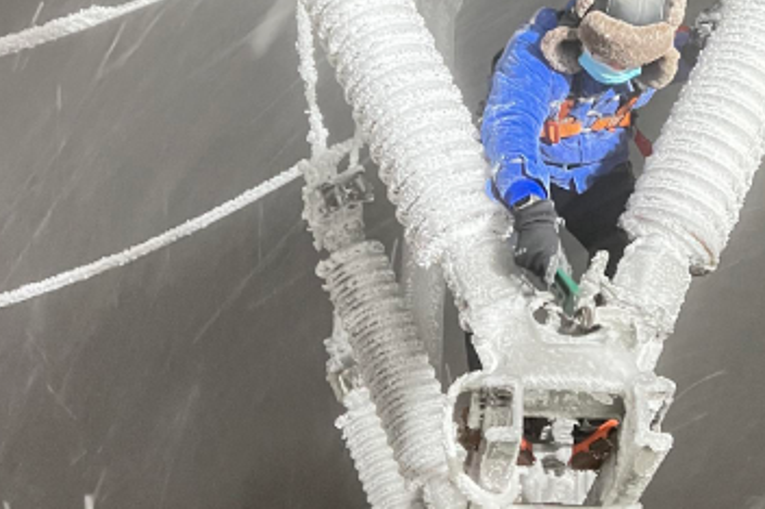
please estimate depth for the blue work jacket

3.38 meters

